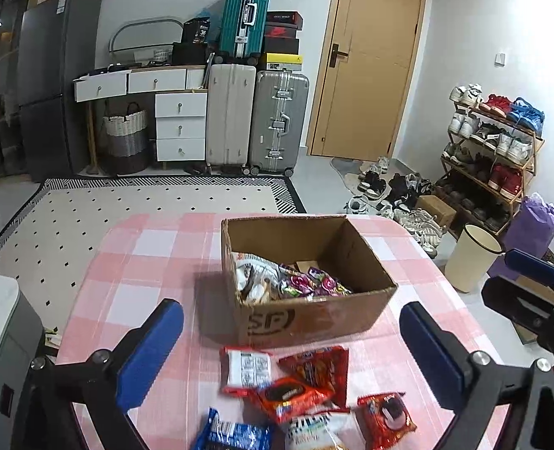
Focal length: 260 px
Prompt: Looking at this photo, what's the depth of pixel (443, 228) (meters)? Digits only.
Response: 1.80

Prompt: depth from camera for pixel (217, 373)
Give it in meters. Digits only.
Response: 0.33

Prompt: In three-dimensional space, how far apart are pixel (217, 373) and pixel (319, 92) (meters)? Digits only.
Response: 2.73

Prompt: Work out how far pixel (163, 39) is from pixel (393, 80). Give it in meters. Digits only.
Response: 2.46

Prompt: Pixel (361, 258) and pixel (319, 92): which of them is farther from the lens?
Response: pixel (319, 92)

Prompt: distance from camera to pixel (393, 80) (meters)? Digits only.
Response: 2.43

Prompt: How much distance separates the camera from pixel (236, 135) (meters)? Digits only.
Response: 1.96

